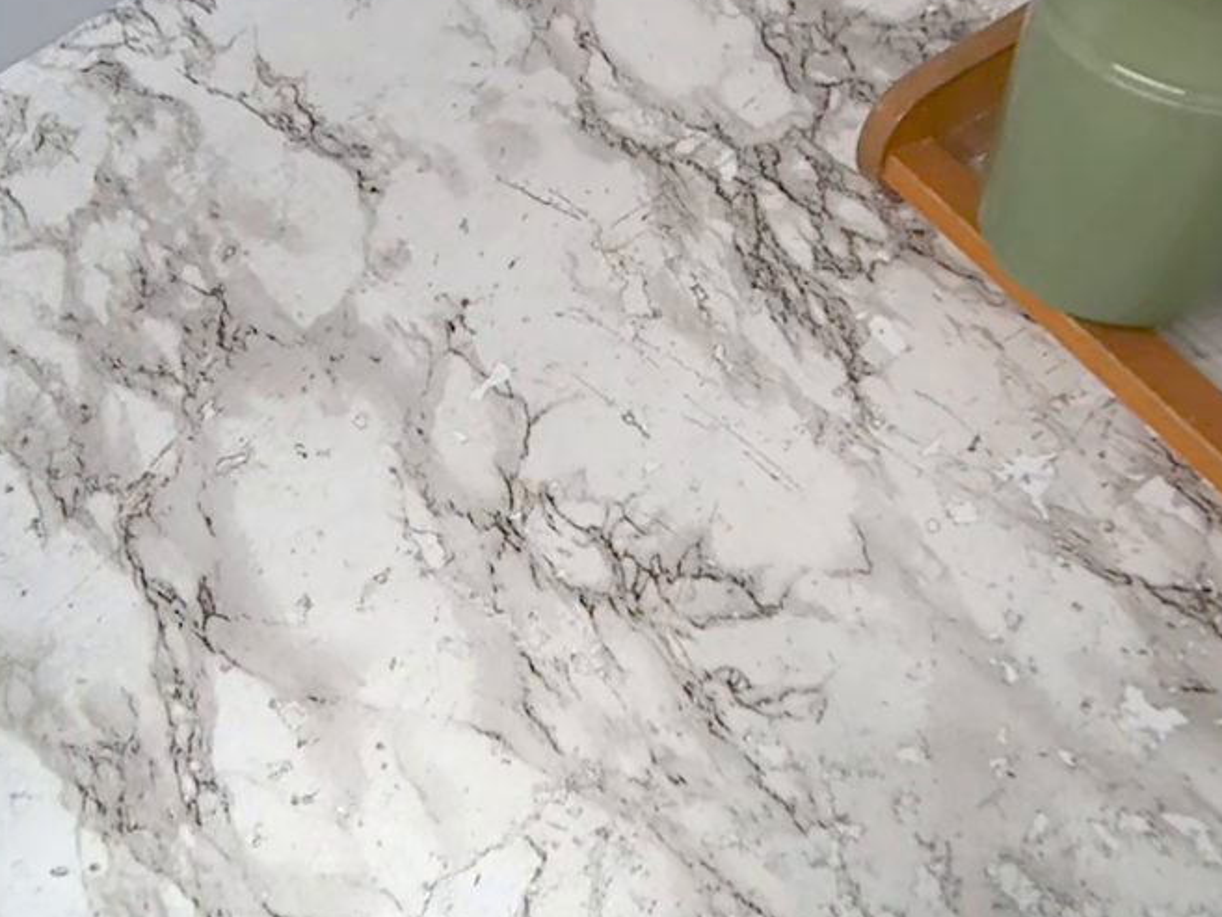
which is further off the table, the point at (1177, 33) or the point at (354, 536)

the point at (1177, 33)

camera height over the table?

312 millimeters

